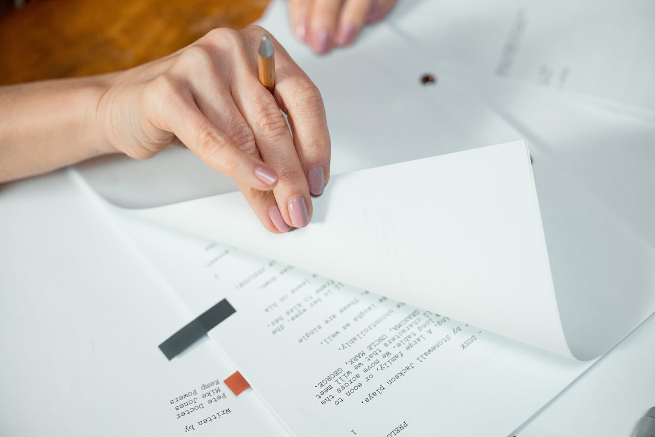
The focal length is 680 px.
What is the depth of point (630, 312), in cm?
35.3
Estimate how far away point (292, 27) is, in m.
0.485
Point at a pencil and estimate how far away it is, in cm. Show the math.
Location: (266, 63)
Edge pixels: (264, 35), (269, 90)
Apparent size = √((269 − 264)² + (90 − 35)²) = 55 px
True size ≈ 2.8 cm
Distance from the camera = focal length × true size ÷ apparent size = 680 × 2.8 ÷ 55 = 34.6 cm
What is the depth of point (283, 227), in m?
0.358
